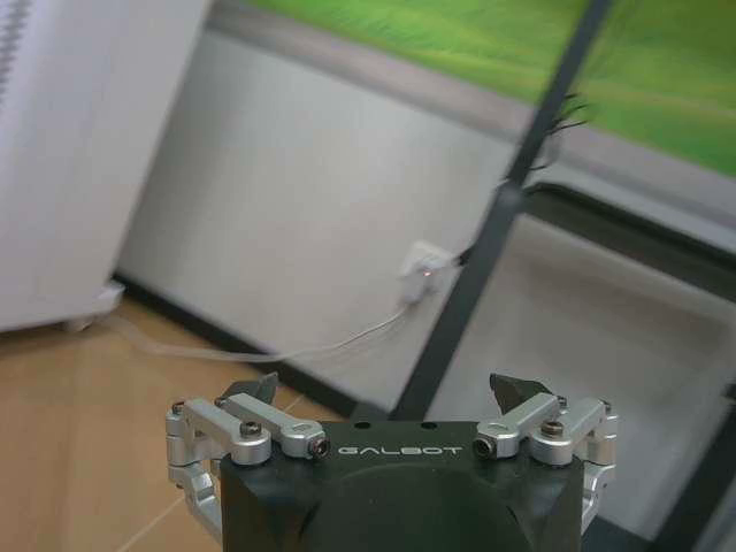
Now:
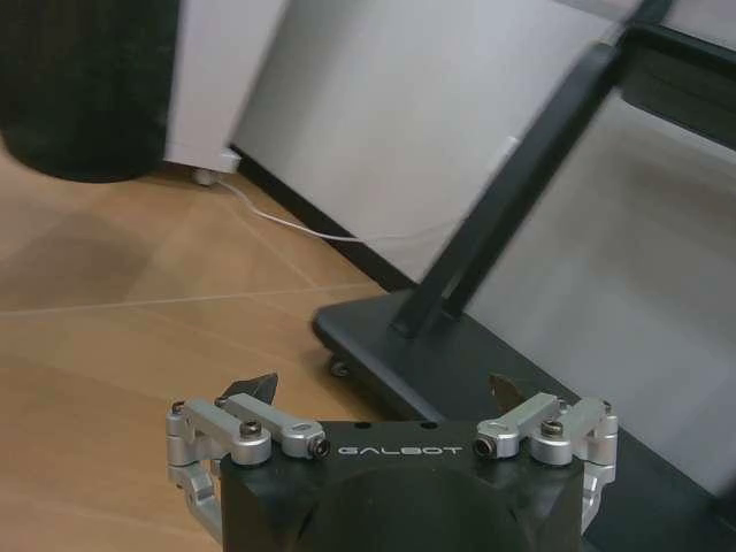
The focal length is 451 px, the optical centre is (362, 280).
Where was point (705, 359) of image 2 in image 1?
[618, 423]
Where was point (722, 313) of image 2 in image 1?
[624, 383]
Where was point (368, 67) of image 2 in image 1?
[261, 175]
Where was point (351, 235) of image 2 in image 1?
[270, 351]
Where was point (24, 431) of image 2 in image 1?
out of view
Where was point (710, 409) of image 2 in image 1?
[629, 464]
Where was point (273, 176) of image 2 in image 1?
[161, 294]
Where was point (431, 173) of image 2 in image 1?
[349, 281]
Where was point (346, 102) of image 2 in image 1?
[241, 212]
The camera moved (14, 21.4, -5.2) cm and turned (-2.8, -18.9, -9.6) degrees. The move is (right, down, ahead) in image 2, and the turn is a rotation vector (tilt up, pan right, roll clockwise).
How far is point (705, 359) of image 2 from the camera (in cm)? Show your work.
Same point in image 1: (618, 423)
Lens distortion: small
With the camera's turn undone = (618, 423) rotated by (2.8, 18.9, 9.6) degrees = (823, 503)
Shift in y = 503 − 359 = 144 px
Pixels from centre = 503 − 280 = 223 px
Depth = (focal length × move down − pixels from centre × move ahead) ÷ shift = (451 × 21.4 − 223 × (-5.2)) ÷ 144 = (9651.4 − (-1159.6)) ÷ 144 = 10811 ÷ 144 = 75.1 cm
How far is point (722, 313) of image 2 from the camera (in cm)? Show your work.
Same point in image 1: (624, 383)
Lens distortion: small
With the camera's turn undone = (624, 383) rotated by (2.8, 18.9, 9.6) degrees = (845, 457)
Shift in y = 457 − 313 = 144 px
Pixels from centre = 457 − 280 = 177 px
Depth = (focal length × move down − pixels from centre × move ahead) ÷ shift = (451 × 21.4 − 177 × (-5.2)) ÷ 144 = (9651.4 − (-920.4)) ÷ 144 = 10571.8 ÷ 144 = 73.4 cm
